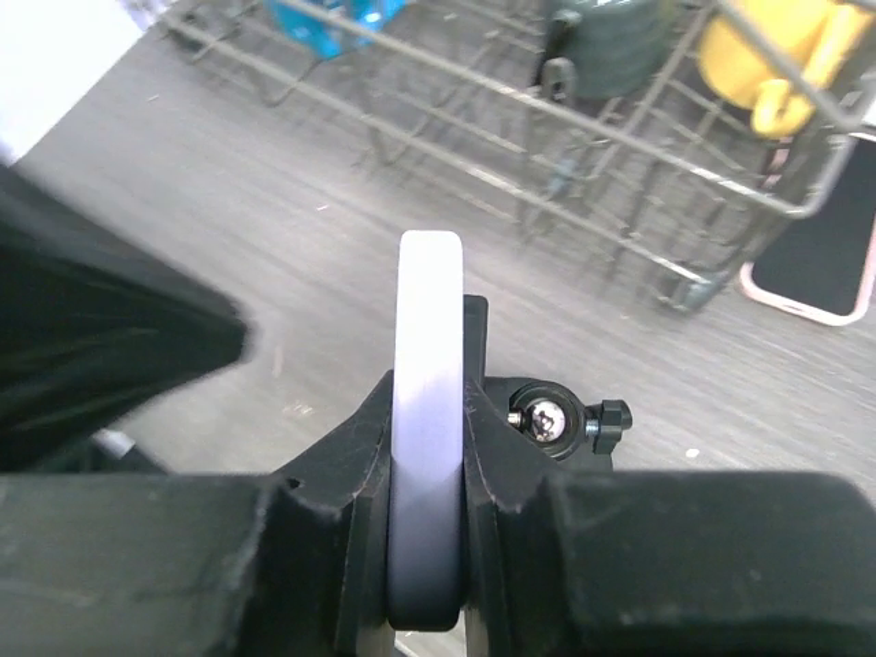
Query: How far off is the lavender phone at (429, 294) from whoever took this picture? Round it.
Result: 10 cm
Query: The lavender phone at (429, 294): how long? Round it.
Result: 7 cm
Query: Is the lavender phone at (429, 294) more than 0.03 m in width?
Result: no
